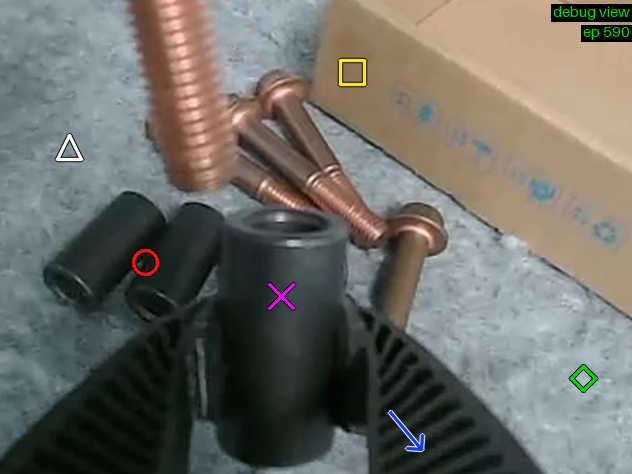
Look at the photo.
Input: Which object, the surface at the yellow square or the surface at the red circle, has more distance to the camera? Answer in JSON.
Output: {"estimate": "surface at the yellow square"}
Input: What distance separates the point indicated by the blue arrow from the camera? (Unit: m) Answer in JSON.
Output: {"estimate_m": 0.096}
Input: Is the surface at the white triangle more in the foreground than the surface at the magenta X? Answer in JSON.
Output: {"estimate": false}
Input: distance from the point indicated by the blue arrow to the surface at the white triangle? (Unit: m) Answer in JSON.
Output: {"estimate_m": 0.192}
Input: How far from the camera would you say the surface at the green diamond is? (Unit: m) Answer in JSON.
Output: {"estimate_m": 0.232}
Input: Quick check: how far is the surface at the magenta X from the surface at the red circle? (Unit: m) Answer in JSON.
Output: {"estimate_m": 0.112}
